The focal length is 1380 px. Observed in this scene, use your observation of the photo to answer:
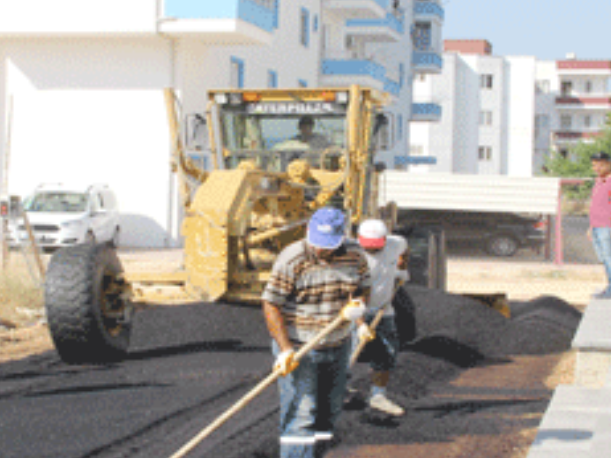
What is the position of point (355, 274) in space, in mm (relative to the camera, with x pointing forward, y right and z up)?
(7411, 263, -240)

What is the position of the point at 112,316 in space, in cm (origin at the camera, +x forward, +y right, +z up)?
(1264, -178, -80)

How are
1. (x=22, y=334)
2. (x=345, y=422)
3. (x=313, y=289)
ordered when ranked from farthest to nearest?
1. (x=22, y=334)
2. (x=345, y=422)
3. (x=313, y=289)

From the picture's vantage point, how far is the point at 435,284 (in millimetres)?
18034

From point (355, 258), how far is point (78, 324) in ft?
16.6

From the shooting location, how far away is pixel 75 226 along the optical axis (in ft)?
98.8

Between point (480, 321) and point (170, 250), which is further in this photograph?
point (170, 250)

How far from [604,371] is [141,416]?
3.76 meters

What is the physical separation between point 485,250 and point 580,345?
23.5 metres

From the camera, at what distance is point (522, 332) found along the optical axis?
577 inches

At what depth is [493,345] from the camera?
14.1 metres

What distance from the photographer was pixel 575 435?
8.47 metres

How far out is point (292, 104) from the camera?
1420 centimetres

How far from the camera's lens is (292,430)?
7.16 m

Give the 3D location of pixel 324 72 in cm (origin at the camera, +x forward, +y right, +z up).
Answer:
(4995, 63, 556)

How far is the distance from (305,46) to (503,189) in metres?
16.1

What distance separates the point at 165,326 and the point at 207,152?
1.90m

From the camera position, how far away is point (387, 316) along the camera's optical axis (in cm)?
965

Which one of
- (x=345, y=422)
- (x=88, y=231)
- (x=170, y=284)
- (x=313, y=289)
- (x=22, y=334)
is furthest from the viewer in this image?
(x=88, y=231)

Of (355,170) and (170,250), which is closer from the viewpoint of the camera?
(355,170)

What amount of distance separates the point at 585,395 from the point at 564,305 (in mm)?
7542

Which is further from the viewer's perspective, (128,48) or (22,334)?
(128,48)

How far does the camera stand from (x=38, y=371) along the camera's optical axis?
12031 mm
